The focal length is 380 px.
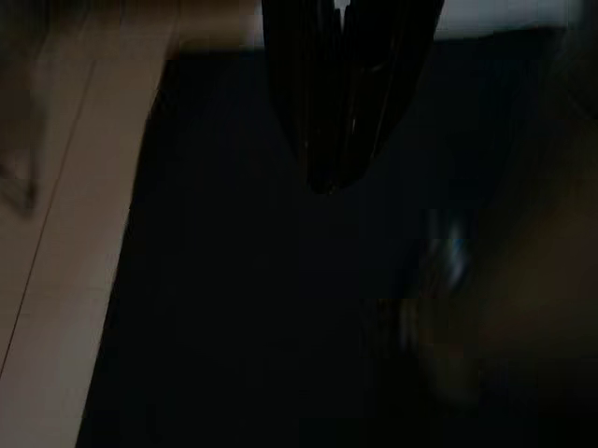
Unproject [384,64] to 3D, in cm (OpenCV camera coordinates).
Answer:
(1.6, -2.9, 7.1)

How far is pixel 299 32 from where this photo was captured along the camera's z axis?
68mm

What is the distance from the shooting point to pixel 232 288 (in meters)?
0.46

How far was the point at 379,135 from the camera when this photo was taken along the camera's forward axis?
86 millimetres

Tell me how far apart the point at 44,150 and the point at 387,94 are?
1.01 m

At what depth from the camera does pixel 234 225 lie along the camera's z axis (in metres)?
0.49

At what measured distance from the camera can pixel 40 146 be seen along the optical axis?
87.5 cm

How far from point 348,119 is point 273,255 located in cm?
39.0

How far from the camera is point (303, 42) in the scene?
0.07 metres

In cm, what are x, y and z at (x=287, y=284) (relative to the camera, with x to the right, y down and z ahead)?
(-1.4, 7.6, 44.8)

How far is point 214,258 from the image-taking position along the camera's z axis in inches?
18.86

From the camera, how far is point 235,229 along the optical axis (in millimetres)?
485

